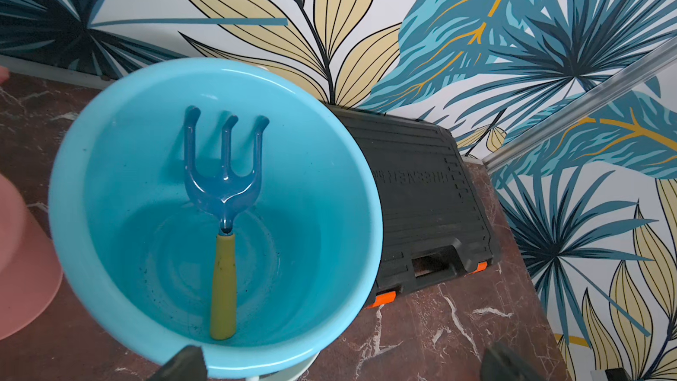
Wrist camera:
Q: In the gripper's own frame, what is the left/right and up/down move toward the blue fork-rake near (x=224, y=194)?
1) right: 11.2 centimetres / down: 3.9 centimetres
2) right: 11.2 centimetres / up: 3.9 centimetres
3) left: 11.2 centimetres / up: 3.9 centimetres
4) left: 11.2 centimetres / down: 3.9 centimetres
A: 4
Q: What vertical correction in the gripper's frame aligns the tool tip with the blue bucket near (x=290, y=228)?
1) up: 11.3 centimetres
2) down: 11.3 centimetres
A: 2
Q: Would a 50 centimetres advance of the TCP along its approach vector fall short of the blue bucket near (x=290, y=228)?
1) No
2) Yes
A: 1
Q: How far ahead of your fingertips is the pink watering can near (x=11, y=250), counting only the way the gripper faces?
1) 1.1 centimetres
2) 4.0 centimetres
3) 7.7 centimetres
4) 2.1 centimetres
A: 3
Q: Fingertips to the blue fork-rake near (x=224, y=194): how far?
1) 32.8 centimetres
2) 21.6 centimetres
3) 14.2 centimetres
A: 2
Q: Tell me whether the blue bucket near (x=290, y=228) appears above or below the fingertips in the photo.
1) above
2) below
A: 1
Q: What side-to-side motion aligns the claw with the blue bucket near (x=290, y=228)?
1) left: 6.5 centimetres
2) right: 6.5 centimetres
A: 1
